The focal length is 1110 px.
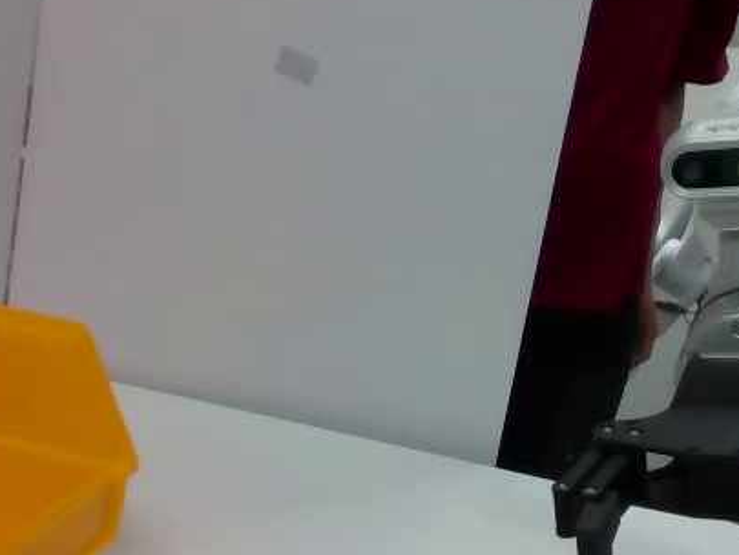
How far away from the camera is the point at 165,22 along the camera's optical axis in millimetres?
840

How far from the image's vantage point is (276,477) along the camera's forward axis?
717 millimetres

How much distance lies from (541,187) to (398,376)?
0.179 m

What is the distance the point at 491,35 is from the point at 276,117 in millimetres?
169

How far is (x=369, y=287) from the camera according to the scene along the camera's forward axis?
84.2 cm

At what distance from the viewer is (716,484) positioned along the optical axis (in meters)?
0.431

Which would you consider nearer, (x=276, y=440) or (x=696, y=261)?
(x=276, y=440)

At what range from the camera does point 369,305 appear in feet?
2.766

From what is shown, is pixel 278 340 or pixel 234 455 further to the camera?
pixel 278 340

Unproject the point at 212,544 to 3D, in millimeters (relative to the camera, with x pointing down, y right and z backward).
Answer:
(144, -84, -597)

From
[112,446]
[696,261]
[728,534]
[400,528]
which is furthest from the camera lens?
[696,261]

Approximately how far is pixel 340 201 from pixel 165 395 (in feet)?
0.659

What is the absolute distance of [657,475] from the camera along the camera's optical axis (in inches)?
17.97

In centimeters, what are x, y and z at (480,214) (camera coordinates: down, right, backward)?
(-4.7, 8.2, -82.2)

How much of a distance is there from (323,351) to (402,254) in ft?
0.318

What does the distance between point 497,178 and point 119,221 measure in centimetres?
29.2

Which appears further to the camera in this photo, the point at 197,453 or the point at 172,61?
the point at 172,61

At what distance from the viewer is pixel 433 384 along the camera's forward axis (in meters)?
0.843

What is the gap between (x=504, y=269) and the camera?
824 millimetres

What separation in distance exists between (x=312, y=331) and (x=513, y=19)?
0.898 ft

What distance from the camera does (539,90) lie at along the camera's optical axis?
804 mm

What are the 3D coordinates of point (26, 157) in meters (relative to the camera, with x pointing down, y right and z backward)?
(-0.091, -0.262, -0.871)

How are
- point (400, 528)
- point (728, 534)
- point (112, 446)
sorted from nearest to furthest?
point (112, 446), point (400, 528), point (728, 534)
